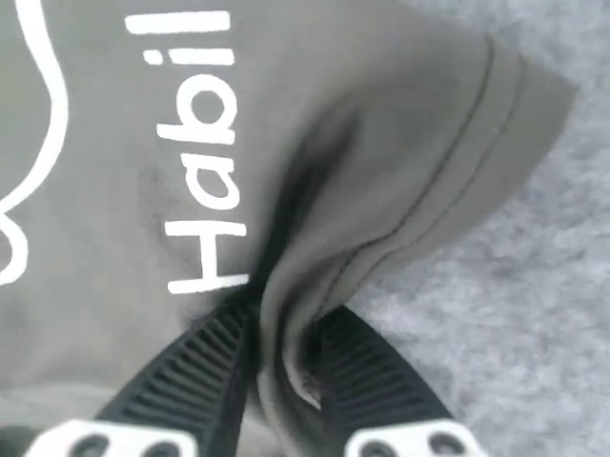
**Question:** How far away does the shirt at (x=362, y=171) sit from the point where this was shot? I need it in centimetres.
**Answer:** approximately 9.9 centimetres

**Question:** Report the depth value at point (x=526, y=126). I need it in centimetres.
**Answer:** approximately 9.1 centimetres

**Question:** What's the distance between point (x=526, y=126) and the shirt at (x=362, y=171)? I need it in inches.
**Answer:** approximately 1.4 inches

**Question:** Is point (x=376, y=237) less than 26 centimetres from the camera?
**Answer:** yes

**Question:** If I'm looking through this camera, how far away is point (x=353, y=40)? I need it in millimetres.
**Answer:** approximately 86 millimetres

